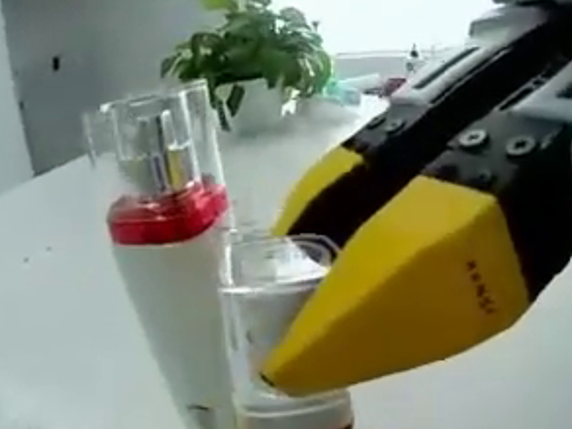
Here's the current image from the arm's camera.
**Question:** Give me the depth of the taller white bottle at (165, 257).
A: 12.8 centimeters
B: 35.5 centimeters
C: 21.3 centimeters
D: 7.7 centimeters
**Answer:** A

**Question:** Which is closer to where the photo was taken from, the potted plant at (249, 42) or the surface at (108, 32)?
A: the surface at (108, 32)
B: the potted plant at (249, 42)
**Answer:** B

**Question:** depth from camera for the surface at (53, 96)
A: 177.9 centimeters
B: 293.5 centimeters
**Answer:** B

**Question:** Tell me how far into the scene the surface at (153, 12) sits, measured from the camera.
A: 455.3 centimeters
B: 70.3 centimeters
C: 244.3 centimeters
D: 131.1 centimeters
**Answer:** C

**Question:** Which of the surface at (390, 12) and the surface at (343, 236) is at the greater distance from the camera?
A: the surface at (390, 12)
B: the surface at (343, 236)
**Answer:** A

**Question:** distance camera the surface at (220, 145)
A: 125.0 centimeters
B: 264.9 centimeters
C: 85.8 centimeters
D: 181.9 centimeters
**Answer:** C

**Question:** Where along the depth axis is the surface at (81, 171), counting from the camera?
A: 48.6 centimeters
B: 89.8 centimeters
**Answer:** B

